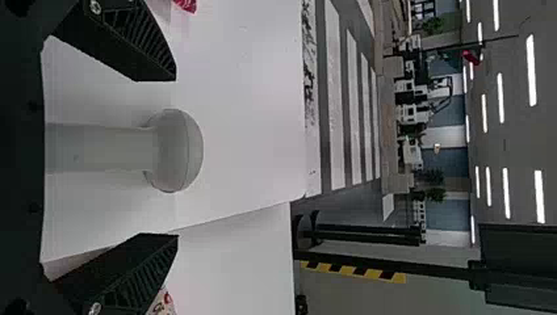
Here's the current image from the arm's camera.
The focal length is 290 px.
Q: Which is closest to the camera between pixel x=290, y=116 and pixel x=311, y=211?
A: pixel x=290, y=116
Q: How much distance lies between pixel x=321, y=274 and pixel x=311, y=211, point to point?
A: 0.56 meters
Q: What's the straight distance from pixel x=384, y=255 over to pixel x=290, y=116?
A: 2.20 meters
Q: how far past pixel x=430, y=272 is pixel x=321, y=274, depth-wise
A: 1.08 meters
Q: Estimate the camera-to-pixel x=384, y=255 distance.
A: 2.37 meters
